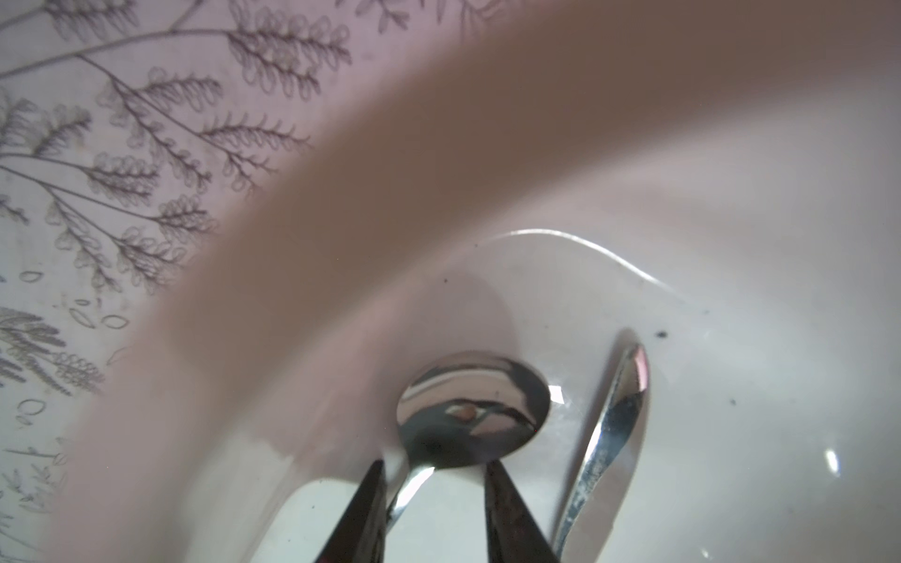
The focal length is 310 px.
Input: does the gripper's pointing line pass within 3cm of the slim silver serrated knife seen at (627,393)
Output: no
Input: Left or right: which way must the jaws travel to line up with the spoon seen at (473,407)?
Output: right
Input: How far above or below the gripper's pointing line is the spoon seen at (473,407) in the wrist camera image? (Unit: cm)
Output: up 2.6
